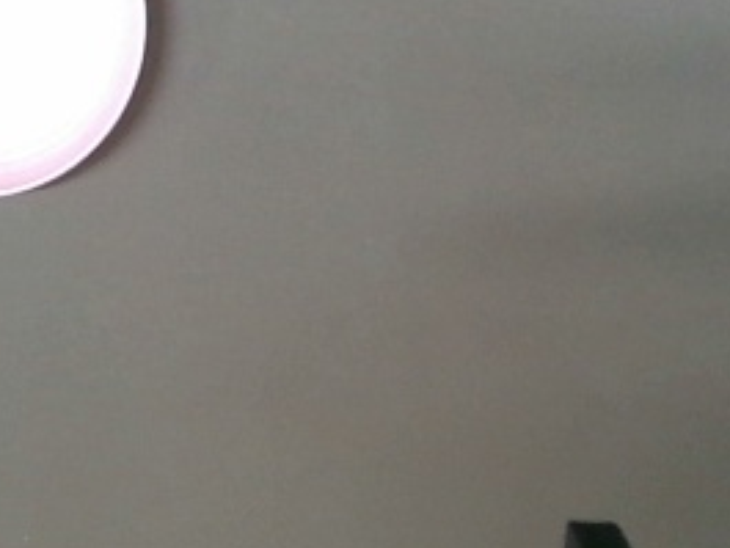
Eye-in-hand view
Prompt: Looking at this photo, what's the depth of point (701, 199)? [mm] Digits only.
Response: 611

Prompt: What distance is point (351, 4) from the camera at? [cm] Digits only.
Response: 57.3

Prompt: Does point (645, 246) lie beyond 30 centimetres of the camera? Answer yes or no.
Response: yes

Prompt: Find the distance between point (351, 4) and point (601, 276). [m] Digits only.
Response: 0.212

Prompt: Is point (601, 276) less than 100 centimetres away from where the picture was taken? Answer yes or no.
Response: yes

